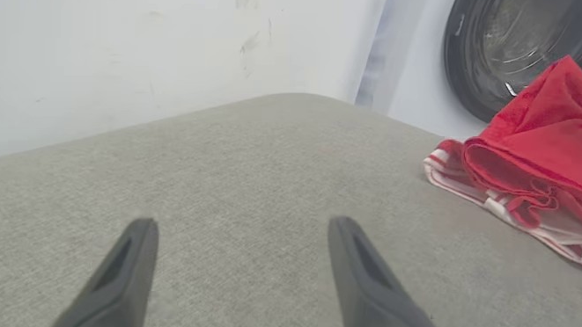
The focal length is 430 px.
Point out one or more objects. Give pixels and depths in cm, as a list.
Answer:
- washing machine [543,3]: 88.9 cm

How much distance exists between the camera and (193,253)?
231mm

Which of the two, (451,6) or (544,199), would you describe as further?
(451,6)

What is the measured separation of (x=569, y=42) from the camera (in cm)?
90.1

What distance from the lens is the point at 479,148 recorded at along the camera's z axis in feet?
1.222

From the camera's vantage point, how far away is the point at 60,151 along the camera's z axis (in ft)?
1.090

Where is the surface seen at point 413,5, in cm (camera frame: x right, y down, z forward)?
(26.6, -34.3, 98.7)

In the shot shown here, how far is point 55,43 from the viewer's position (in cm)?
46.9

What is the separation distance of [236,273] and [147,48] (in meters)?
0.439

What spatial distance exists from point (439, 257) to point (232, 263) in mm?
139

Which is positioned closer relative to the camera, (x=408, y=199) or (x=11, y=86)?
(x=408, y=199)

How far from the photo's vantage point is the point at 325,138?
1.448 ft

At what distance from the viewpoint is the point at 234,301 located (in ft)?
0.671

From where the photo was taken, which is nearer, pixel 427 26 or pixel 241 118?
pixel 241 118

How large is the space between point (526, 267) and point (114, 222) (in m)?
0.274

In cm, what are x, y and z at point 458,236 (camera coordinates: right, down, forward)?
(12.0, 5.2, 31.4)

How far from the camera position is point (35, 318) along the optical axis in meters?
0.170

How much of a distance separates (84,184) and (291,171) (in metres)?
0.156
